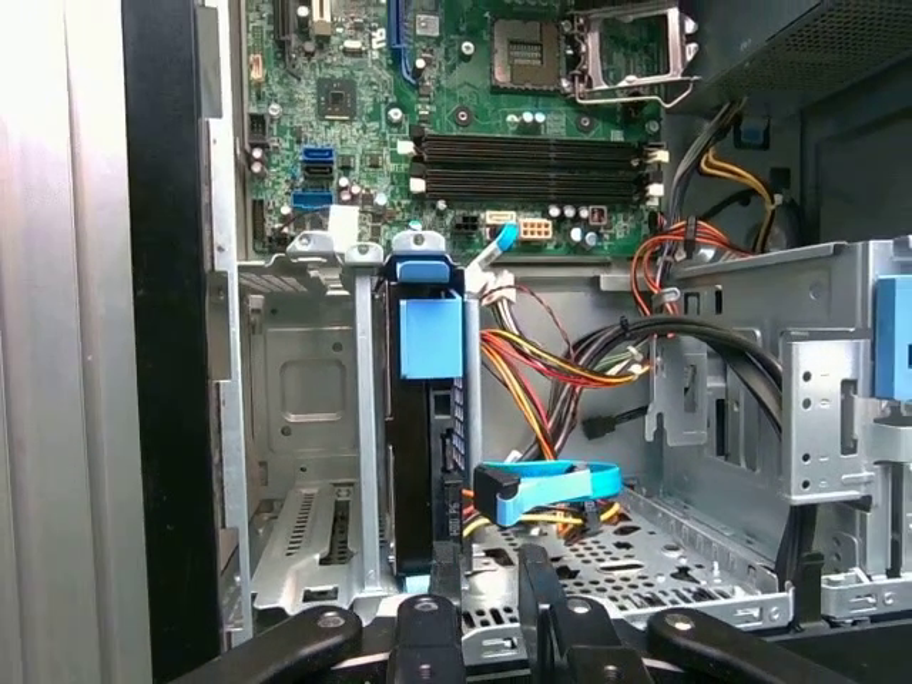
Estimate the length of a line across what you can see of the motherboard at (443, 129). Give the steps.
Actual span ≈ 24.2 cm
Opposite edges: (247, 129), (660, 129)
Span in the image = 660 - 247 = 413 px
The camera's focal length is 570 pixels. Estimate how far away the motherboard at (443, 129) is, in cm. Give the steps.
Depth = focal length * actual span / span in the image = 570 * 24.2 / 413 = 33.4 cm
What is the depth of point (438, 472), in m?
0.194
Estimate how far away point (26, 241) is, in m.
0.308
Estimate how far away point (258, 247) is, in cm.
31.1
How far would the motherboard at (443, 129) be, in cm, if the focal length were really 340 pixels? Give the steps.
Depth = focal length * actual span / span in the image = 340 * 24.2 / 413 = 19.9 cm
